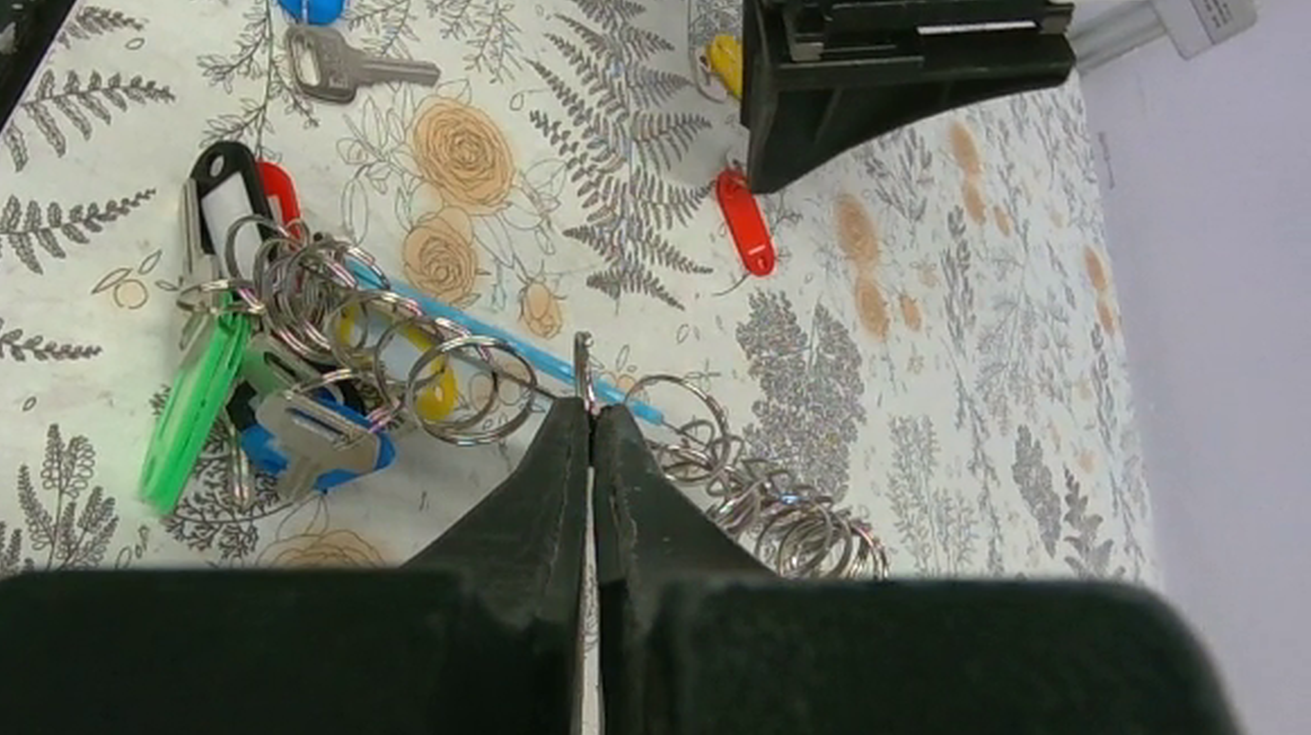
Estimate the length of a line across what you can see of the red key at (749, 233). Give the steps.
True size ≈ 4.9 cm
Edge pixels: (725, 169), (766, 277)
Apparent size = sqrt((766 - 725)^2 + (277 - 169)^2) = 116 px
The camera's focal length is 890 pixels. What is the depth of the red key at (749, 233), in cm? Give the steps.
Distance = focal length * true size / apparent size = 890 * 4.9 / 116 = 37.6 cm
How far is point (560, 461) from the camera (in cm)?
11.3
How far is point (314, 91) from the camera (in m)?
0.26
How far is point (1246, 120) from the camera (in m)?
0.70
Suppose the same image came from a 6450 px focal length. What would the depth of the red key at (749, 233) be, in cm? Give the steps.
Distance = focal length * true size / apparent size = 6450 * 4.9 / 116 = 272.5 cm
